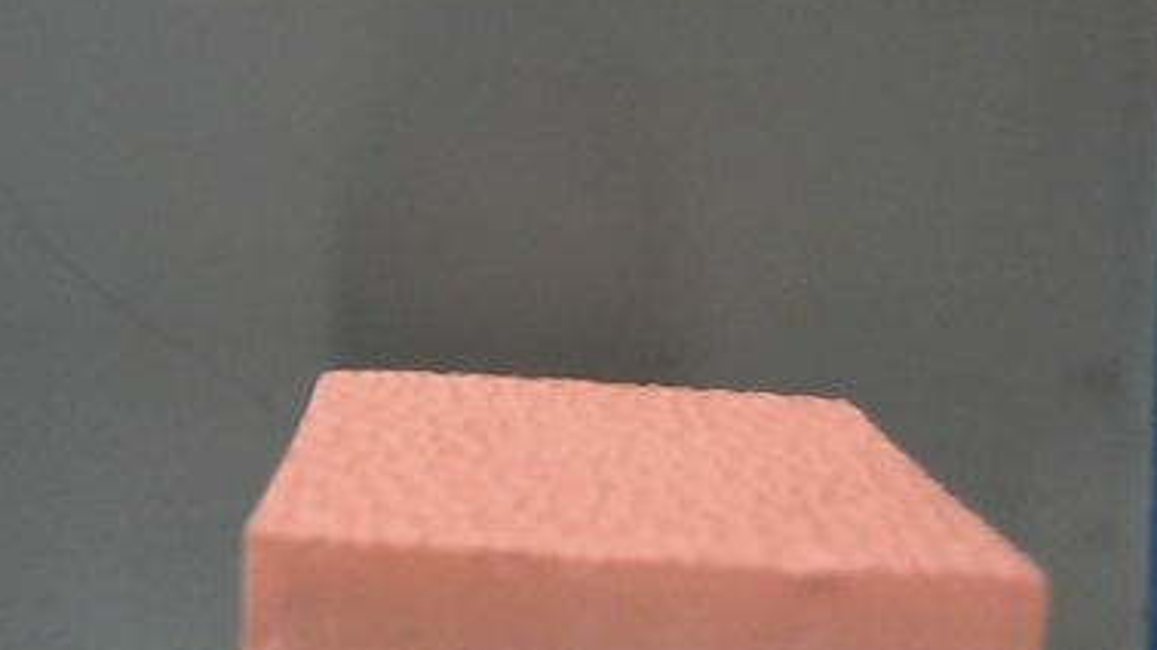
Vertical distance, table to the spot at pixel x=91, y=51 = 0.0in
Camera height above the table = 7.1in
